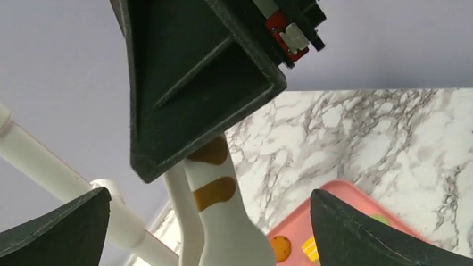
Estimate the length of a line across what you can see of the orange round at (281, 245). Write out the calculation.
Real size ≈ 3.7 cm
Endpoints: (279, 236), (285, 259)
Size in pixels = √((285 - 279)² + (259 - 236)²) = 24 px
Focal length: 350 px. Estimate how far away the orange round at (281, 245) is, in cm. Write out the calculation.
Depth = focal length × real size / size in pixels = 350 × 3.7 / 24 = 54.0 cm
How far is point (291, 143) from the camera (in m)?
0.687
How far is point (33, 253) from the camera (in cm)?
9.0
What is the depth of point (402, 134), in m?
0.561
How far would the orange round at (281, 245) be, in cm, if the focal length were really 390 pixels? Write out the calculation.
Depth = focal length × real size / size in pixels = 390 × 3.7 / 24 = 60.1 cm
